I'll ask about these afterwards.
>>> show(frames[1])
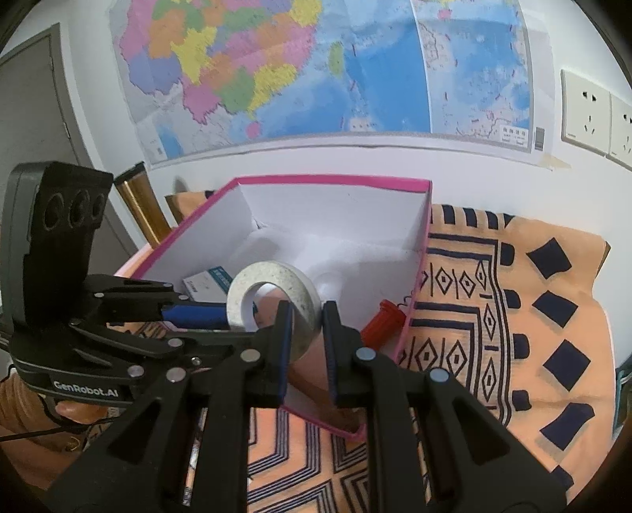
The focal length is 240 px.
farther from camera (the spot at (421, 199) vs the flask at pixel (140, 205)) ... The flask at pixel (140, 205)
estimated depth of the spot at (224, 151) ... 44 centimetres
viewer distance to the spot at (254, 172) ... 43 centimetres
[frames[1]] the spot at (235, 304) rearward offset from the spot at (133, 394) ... 8 centimetres
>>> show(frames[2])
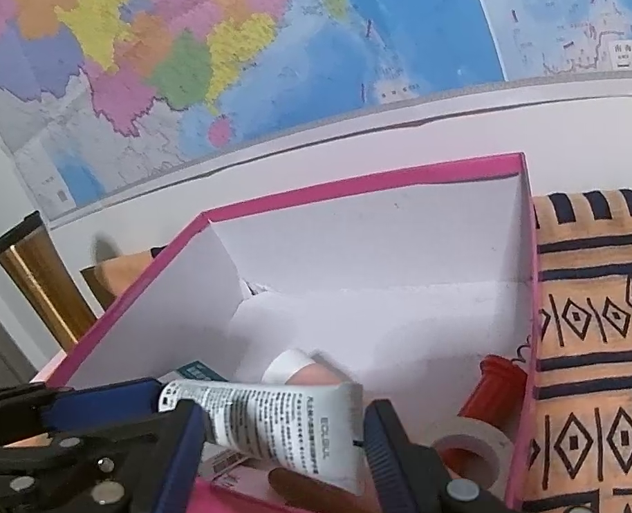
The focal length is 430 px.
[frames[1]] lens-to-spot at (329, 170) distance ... 35 centimetres
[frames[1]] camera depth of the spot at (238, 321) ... 14 centimetres
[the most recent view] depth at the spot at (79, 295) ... 52 centimetres
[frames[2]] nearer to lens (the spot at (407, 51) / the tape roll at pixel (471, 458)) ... The tape roll at pixel (471, 458)
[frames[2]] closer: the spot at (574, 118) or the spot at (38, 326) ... The spot at (574, 118)
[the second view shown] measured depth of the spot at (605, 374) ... 22 centimetres
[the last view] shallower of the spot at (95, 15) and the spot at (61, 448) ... The spot at (61, 448)
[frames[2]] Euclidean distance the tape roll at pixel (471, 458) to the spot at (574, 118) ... 25 centimetres
